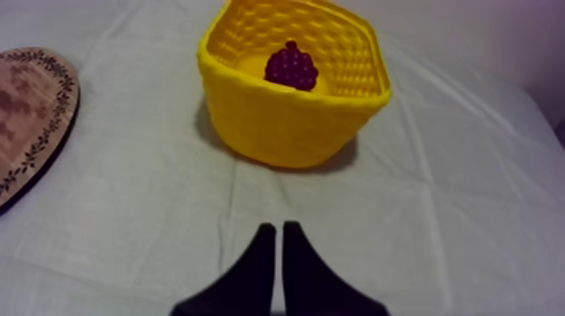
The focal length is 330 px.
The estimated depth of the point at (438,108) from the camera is 48 centimetres.
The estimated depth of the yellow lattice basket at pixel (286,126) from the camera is 27 centimetres.
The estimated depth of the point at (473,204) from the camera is 37 centimetres.
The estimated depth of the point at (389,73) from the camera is 51 centimetres.
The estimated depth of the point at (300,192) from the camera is 32 centimetres.
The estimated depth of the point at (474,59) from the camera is 65 centimetres.
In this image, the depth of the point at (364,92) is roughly 35 centimetres.
